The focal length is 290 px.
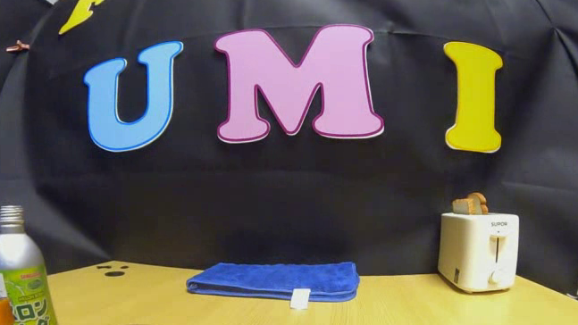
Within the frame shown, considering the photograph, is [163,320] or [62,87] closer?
[163,320]

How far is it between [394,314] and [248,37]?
2.511 ft

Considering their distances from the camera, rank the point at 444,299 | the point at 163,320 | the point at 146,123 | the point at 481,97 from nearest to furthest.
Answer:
the point at 163,320 < the point at 444,299 < the point at 481,97 < the point at 146,123

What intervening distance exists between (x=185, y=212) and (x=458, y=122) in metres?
0.743

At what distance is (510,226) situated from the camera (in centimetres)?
41.3

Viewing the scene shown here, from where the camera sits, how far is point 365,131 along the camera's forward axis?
0.650 m

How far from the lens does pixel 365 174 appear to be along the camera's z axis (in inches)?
25.85

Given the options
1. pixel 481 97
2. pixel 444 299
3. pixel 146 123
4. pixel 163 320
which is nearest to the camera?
pixel 163 320

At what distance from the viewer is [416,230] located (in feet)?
2.103

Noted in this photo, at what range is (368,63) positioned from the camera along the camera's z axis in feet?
2.099

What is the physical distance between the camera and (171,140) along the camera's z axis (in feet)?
2.336

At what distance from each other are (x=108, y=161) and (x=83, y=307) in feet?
1.665

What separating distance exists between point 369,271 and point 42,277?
0.689 m

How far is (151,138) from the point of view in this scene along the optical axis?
70.4 cm

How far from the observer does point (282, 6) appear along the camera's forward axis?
66.8 cm

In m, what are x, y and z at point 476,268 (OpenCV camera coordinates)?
(0.367, 0.207, 0.428)

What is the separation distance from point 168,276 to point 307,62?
713 mm

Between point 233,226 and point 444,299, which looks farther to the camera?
point 233,226

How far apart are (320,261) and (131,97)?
726 millimetres

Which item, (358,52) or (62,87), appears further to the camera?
(62,87)

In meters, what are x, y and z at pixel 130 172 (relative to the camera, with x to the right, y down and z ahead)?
(-0.448, 0.016, 0.729)

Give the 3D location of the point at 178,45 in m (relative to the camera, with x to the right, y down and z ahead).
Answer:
(-0.290, -0.378, 0.689)

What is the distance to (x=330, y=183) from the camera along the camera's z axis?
66.9 centimetres
